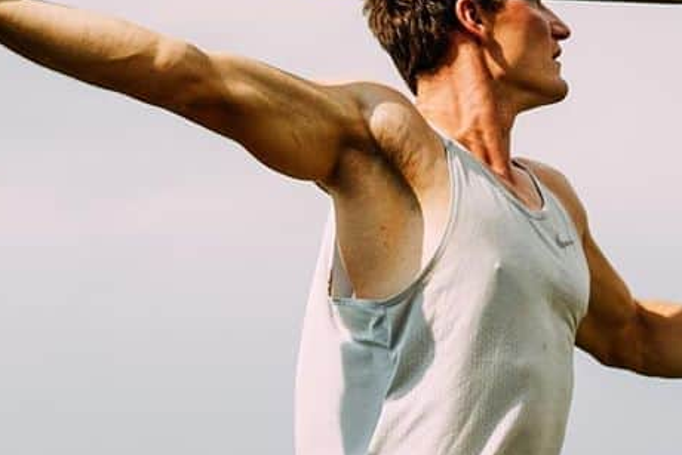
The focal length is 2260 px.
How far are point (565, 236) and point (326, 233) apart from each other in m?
0.69

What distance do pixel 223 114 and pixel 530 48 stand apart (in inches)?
48.4

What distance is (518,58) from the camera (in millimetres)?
6583

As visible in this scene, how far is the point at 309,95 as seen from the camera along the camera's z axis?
588cm

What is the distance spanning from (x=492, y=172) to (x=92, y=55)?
4.44 ft

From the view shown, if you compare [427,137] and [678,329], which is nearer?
[427,137]

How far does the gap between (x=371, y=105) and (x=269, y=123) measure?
15.4 inches

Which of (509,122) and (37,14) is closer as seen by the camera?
(37,14)

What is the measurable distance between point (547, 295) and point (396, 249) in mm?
451

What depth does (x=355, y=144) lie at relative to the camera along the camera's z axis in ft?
19.8

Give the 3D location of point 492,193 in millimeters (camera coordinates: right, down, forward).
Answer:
(413, -93, 6153)

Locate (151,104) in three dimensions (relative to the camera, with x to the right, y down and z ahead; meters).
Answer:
(-0.48, -0.31, 5.71)

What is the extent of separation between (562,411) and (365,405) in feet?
1.84

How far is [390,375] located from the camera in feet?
19.8

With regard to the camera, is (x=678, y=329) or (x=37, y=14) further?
(x=678, y=329)

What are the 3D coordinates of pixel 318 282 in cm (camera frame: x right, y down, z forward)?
(-6, 15, 632)

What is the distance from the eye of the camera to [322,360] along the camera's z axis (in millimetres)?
6185

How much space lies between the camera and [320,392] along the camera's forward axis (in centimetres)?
616

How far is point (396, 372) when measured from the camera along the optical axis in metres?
6.00

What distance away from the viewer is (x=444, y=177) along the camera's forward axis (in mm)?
6087

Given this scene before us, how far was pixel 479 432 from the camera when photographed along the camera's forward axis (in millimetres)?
5968
